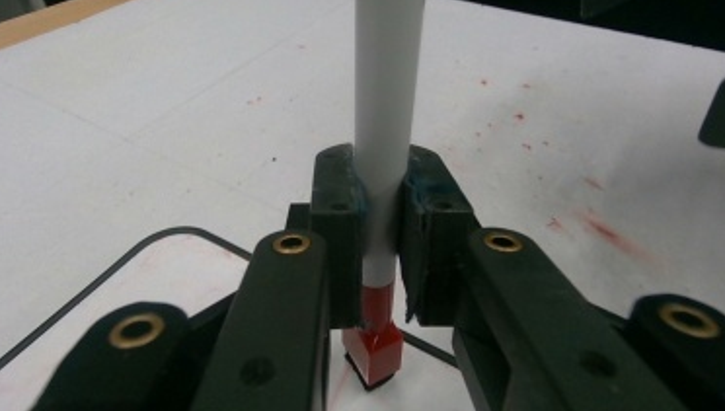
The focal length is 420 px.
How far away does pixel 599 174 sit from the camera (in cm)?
21.1

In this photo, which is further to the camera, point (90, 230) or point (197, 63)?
point (197, 63)

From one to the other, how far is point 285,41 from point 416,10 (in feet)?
0.846

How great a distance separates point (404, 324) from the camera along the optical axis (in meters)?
0.147

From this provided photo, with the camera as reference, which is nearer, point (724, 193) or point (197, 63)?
point (724, 193)

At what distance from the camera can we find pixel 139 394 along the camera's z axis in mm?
46

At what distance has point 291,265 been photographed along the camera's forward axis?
6.8 cm

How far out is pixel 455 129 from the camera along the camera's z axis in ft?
0.764

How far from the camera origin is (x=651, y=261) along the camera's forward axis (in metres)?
0.173

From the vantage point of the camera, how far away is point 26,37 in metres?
0.313

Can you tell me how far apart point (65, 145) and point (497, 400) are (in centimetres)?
23.4

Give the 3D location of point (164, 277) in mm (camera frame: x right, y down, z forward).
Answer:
(-74, 27, 155)

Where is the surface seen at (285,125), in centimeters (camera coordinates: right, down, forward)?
(-4.2, -4.4, 23.0)

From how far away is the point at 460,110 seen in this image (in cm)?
24.7

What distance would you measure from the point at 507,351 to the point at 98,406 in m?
0.051

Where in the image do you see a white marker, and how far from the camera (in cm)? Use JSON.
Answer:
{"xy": [388, 102], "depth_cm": 7.6}

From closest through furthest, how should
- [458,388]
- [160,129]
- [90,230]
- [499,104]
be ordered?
[458,388], [90,230], [160,129], [499,104]

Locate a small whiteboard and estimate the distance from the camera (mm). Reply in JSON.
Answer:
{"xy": [84, 297], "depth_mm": 148}

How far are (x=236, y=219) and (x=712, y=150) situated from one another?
0.247 meters
